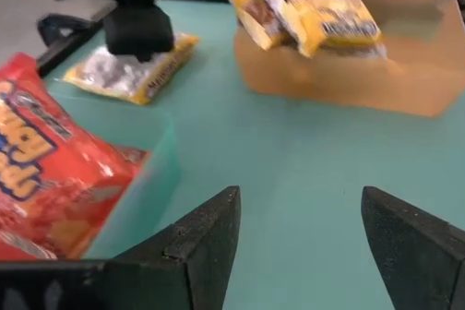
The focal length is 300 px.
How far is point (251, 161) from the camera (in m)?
0.29
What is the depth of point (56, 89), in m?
0.37
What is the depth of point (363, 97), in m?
0.33
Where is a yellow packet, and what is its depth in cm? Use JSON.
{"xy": [123, 78], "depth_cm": 35.8}
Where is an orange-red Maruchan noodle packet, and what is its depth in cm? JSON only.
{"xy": [55, 175], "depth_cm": 20.4}
